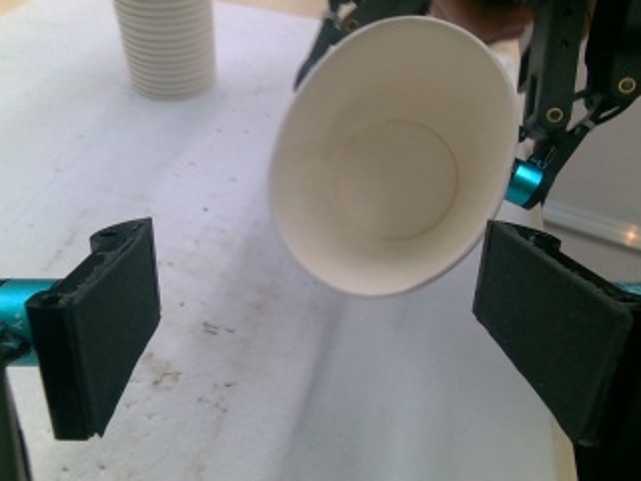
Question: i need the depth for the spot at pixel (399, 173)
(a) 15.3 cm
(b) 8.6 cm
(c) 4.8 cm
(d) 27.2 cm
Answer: (a) 15.3 cm

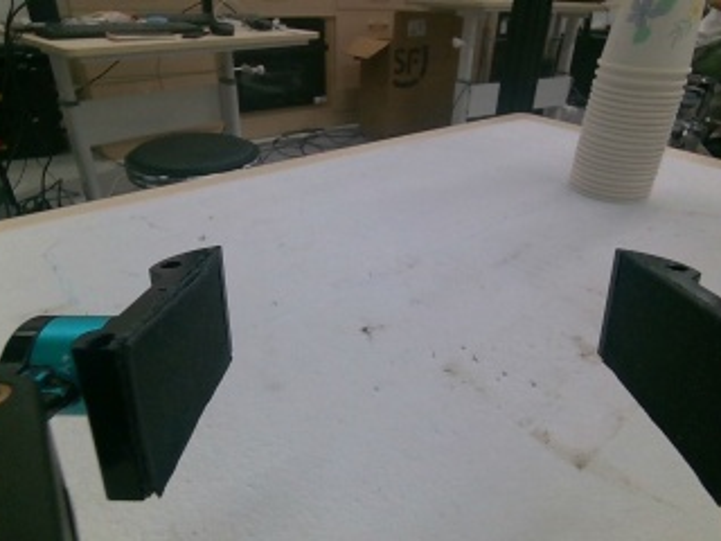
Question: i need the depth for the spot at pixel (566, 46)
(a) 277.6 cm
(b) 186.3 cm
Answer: (a) 277.6 cm

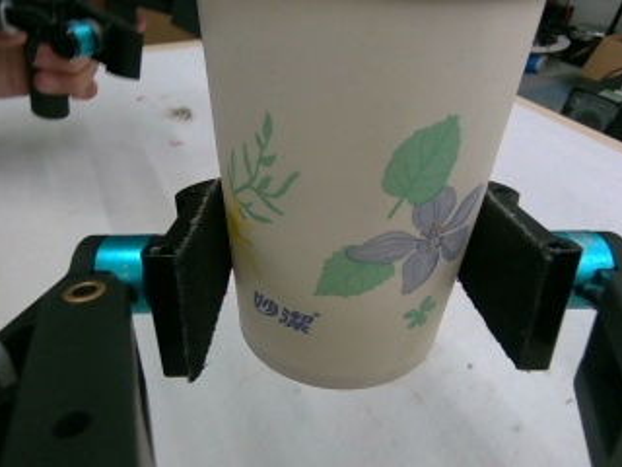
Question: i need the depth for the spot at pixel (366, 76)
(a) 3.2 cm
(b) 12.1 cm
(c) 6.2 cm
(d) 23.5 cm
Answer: (c) 6.2 cm

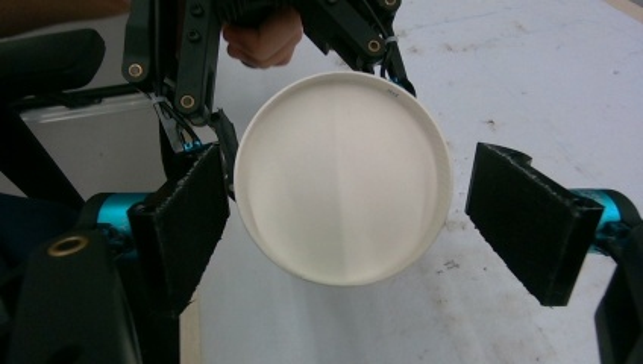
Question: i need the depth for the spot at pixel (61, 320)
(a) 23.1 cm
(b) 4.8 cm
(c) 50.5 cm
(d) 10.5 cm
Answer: (b) 4.8 cm

